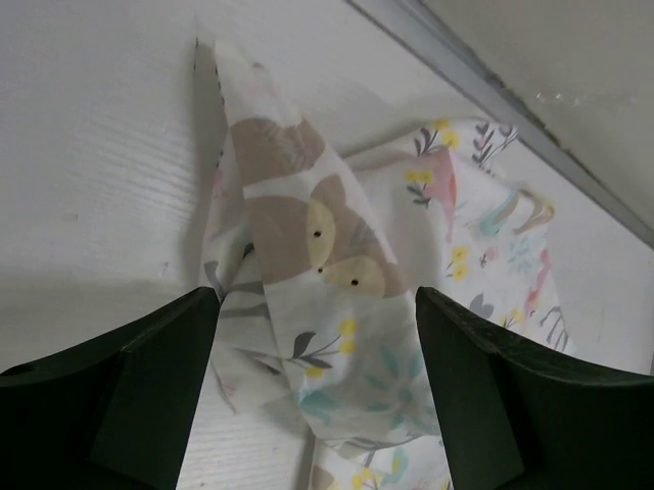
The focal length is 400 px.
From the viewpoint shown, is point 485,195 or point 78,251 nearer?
point 78,251

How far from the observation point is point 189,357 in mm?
120

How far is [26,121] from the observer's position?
138 millimetres

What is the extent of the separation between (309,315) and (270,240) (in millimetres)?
34

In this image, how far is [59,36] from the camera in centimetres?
14.2

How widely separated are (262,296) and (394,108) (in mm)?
150

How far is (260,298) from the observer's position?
0.165 metres

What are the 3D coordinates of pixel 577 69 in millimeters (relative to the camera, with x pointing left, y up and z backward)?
(-187, 137, -299)

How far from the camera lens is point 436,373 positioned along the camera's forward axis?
120 mm

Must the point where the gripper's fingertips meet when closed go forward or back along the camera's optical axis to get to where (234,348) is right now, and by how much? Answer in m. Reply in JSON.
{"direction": "forward", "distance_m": 0.032}

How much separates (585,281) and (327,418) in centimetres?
40.0

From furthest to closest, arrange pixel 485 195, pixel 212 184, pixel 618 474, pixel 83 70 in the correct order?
1. pixel 485 195
2. pixel 212 184
3. pixel 83 70
4. pixel 618 474

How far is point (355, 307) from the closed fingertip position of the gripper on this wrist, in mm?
20

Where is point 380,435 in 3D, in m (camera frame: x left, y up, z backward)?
(-0.023, -0.083, -0.179)

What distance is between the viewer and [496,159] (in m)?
0.318

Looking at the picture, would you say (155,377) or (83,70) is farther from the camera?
(83,70)

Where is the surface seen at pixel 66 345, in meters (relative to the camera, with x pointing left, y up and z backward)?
(0.100, -0.036, -0.150)

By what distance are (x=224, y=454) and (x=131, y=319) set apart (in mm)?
83

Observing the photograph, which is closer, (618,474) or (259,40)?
(618,474)

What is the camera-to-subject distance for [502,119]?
0.322 metres

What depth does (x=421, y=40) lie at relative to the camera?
0.840 ft

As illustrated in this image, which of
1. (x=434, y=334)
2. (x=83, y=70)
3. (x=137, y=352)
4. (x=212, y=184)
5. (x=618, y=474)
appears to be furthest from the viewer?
(x=212, y=184)

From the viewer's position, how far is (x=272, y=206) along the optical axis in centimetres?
15.7

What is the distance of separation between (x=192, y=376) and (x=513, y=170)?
30.9 cm

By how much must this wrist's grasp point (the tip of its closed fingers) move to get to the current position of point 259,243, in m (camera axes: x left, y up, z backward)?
(0.022, 0.019, -0.008)

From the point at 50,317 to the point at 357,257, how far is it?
11.7 cm

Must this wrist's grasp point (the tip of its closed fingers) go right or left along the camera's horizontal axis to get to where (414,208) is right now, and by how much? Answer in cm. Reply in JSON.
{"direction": "right", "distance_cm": 4.5}
